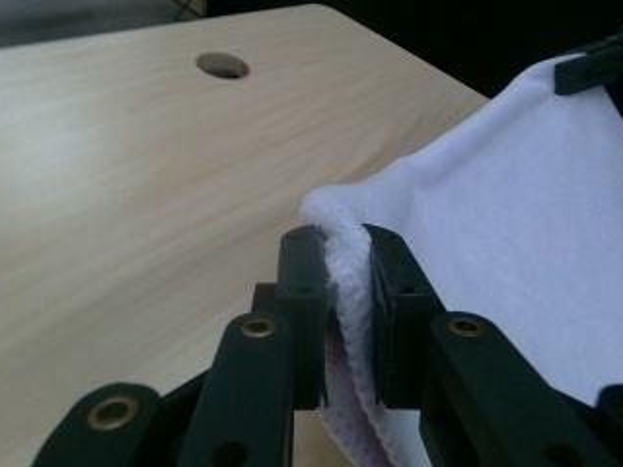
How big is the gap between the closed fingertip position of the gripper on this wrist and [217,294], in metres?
0.13

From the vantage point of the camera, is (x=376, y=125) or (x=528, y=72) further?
(x=376, y=125)

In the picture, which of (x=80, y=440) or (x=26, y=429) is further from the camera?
(x=26, y=429)

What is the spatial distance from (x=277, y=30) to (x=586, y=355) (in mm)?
424

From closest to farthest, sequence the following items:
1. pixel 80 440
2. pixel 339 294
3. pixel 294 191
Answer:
pixel 80 440 → pixel 339 294 → pixel 294 191

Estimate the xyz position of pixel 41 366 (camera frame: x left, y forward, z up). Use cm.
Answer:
(11.6, 17.7, -5.7)

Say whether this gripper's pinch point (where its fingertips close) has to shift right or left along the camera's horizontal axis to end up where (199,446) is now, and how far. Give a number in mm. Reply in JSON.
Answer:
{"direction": "left", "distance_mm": 19}

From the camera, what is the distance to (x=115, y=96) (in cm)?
31.6

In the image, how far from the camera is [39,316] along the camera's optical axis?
0.19 meters

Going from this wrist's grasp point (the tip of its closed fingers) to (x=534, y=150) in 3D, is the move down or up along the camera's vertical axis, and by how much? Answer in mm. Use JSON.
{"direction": "up", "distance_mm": 61}

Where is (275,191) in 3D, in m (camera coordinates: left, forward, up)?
(0.025, 0.291, 0.029)

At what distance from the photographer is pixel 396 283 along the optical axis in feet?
0.27

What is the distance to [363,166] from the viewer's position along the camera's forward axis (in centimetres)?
33.8

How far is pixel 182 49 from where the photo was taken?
15.32 inches

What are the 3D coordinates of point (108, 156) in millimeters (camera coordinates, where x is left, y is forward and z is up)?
(133, 271, 50)

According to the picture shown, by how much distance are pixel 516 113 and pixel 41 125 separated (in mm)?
315

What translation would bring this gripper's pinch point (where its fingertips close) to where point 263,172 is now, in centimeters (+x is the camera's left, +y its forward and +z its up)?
(4.0, 18.7, 5.1)

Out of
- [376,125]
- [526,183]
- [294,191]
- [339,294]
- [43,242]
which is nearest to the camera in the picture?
[339,294]

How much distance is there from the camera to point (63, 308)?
0.20 meters

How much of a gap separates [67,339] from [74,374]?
1.8 cm

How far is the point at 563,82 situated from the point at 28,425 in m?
0.37

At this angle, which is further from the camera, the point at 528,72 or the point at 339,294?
the point at 528,72

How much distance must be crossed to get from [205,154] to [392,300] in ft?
0.81

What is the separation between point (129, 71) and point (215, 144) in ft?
0.36

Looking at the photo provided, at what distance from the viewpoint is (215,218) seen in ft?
0.85

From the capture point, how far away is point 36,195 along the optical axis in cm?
23.6

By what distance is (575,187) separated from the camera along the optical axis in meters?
0.28
